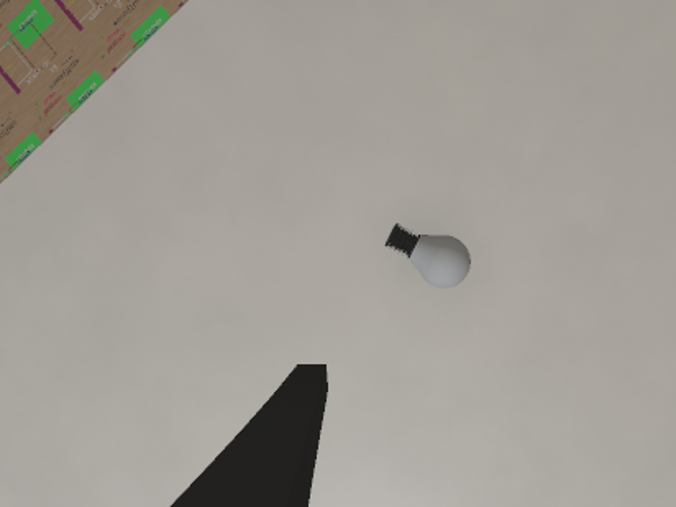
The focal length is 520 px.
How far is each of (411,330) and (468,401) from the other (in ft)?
0.197

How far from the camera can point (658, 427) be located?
0.312 metres

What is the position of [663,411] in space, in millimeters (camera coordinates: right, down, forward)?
(206, 100, 310)

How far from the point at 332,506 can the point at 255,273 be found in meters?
0.170

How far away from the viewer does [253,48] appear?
339mm

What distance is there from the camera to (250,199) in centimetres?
35.3

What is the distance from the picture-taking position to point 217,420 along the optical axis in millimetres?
380

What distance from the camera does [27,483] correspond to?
0.421 m

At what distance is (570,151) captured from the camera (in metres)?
0.303

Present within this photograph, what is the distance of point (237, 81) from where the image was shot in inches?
13.55

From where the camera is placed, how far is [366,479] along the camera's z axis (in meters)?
0.361

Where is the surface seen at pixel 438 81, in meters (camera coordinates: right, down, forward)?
(0.064, -0.108, 0.315)
